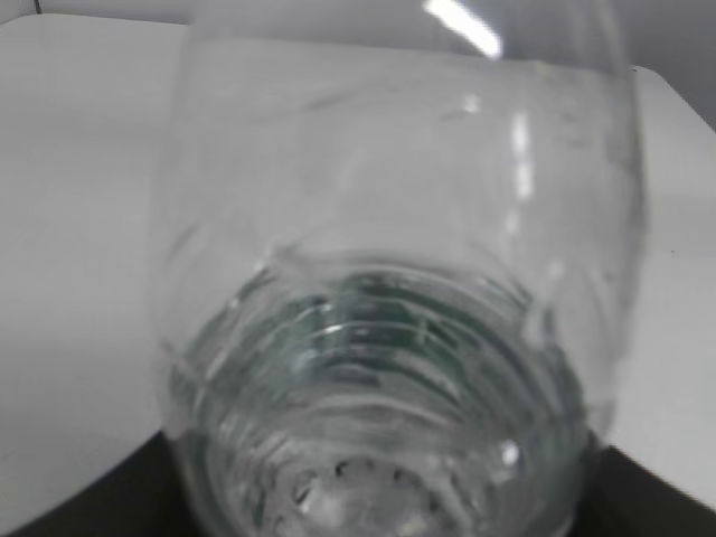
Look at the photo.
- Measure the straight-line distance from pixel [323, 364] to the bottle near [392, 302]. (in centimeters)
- Best guess: 4.7 centimeters.
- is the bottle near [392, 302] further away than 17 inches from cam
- No
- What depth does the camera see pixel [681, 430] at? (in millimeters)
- Somewhere near 186 millimeters.
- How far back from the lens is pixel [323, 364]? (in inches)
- Looks like 6.7 inches.
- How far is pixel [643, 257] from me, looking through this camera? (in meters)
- 0.272 meters or so.
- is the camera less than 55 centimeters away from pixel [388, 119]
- Yes
